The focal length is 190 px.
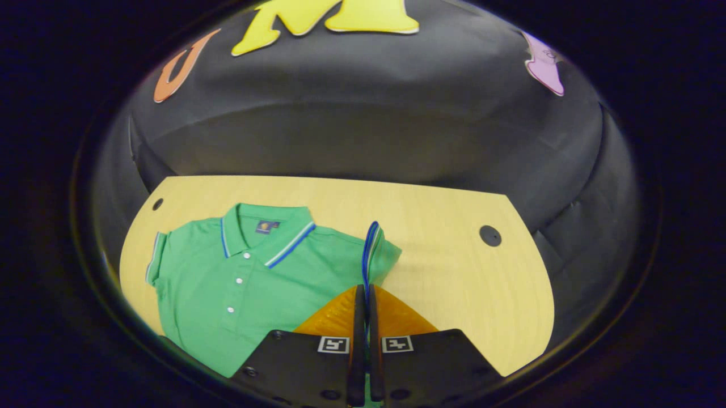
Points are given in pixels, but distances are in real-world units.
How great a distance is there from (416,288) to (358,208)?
18.1cm

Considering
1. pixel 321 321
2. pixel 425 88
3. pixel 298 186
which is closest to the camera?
pixel 321 321

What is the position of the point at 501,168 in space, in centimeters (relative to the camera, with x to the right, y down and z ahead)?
(32.3, -11.0, 32.5)

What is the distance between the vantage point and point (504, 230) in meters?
0.30

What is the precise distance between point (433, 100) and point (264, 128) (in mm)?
316

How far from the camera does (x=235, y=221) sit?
26.0 centimetres

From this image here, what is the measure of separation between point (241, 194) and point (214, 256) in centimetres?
17.3

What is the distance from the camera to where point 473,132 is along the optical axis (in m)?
0.27

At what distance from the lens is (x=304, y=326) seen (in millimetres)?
78

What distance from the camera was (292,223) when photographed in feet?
0.90

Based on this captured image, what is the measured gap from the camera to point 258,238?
0.26 meters

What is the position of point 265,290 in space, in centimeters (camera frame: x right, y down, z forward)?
(-13.0, 12.2, 19.2)

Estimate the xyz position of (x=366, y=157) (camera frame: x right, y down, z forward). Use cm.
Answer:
(0.6, -11.5, 34.5)

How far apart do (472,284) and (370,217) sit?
211 mm

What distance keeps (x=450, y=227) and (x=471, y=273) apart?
105 millimetres

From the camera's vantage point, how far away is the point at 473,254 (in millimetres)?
256

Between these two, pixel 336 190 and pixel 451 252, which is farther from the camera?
pixel 336 190

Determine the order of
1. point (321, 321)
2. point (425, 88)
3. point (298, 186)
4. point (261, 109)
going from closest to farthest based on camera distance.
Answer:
point (321, 321)
point (425, 88)
point (261, 109)
point (298, 186)

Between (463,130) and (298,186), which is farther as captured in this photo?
(298,186)

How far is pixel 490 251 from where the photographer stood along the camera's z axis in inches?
10.24

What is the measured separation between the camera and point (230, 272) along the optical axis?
0.20 metres

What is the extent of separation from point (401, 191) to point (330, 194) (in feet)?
0.47

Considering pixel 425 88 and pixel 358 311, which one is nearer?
pixel 358 311
